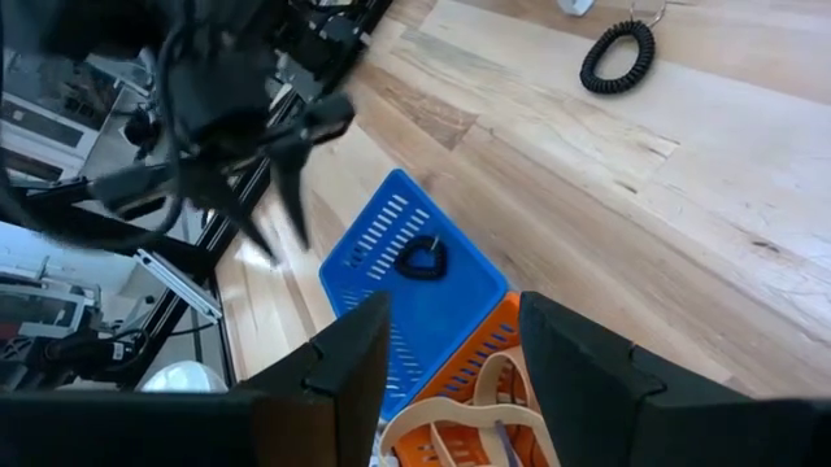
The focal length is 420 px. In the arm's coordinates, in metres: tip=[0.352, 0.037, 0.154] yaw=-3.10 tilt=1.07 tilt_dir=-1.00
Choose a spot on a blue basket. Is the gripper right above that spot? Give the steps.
Blue basket: pixel (443, 306)
Where the gripper would land: (655, 387)
Offset right in the image ≈ -0.133 m
Offset up in the image ≈ 0.074 m
Image right, in the arm's axes = (cos(yaw), sin(yaw)) = (cos(-3.10), sin(-3.10)) = (-0.999, -0.042)
Image up, in the arm's axes = (-sin(yaw), cos(yaw)) = (0.042, -0.999)
Move = offset right × image right + offset up × image up = -0.133 × (-0.999, -0.042) + 0.074 × (0.042, -0.999) = (0.136, -0.068) m
Target = tip + move = (0.352, 0.037) + (0.136, -0.068) = (0.488, -0.031) m
Length of the move = √(0.136² + (-0.068)²) = 0.152 m
Lined up (within 0.02 m)? 0.152 ≥ 0.02, so no
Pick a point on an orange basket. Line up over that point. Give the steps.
Orange basket: pixel (495, 337)
Where the gripper would land: (655, 387)
Offset right in the image ≈ -0.066 m
Offset up in the image ≈ 0.029 m
Image right, in the arm's axes = (cos(yaw), sin(yaw)) = (cos(-3.10), sin(-3.10)) = (-0.999, -0.042)
Image up, in the arm's axes = (-sin(yaw), cos(yaw)) = (0.042, -0.999)
Move = offset right × image right + offset up × image up = -0.066 × (-0.999, -0.042) + 0.029 × (0.042, -0.999) = (0.067, -0.026) m
Target = tip + move = (0.352, 0.037) + (0.067, -0.026) = (0.419, 0.011) m
Length of the move = √(0.067² + (-0.026)²) = 0.072 m
Lined up before moving (within 0.02 m)? 0.072 ≥ 0.02, so no
